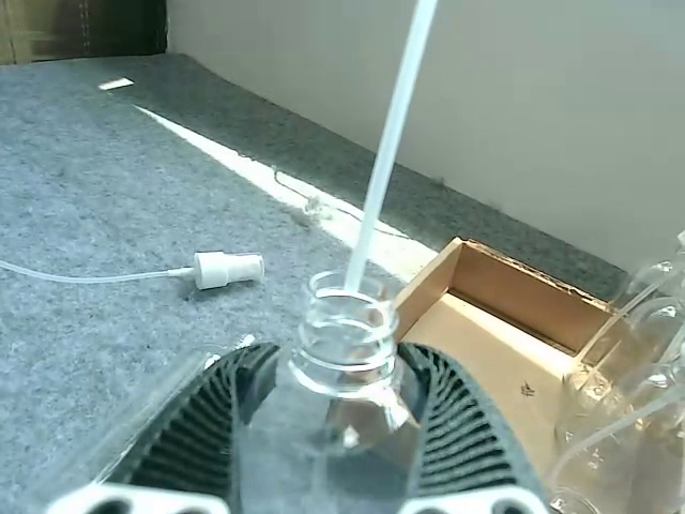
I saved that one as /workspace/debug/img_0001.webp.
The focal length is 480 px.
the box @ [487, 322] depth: 33 cm
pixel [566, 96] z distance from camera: 40 cm
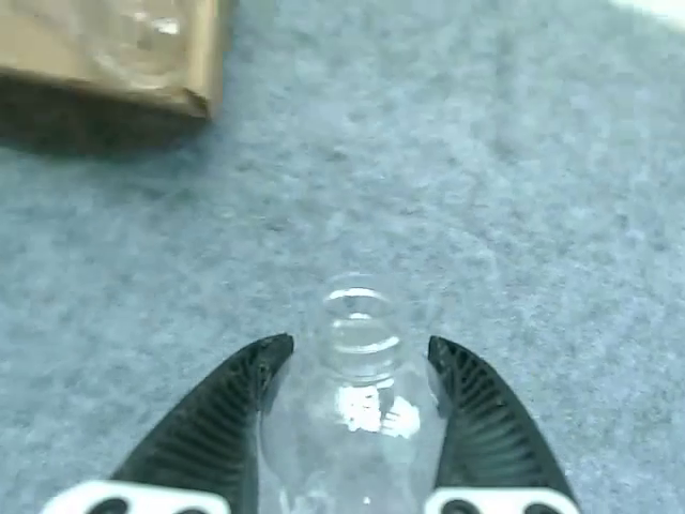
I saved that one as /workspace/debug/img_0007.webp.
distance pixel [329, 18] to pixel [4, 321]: 16 cm
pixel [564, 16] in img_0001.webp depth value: 38 cm
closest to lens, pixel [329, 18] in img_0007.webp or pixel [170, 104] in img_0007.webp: pixel [170, 104] in img_0007.webp
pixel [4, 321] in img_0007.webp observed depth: 18 cm
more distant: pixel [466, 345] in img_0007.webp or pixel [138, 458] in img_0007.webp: pixel [466, 345] in img_0007.webp
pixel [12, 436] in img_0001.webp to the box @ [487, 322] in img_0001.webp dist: 27 cm
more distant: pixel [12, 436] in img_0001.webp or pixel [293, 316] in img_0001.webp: pixel [293, 316] in img_0001.webp
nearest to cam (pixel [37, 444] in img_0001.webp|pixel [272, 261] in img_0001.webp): pixel [37, 444] in img_0001.webp
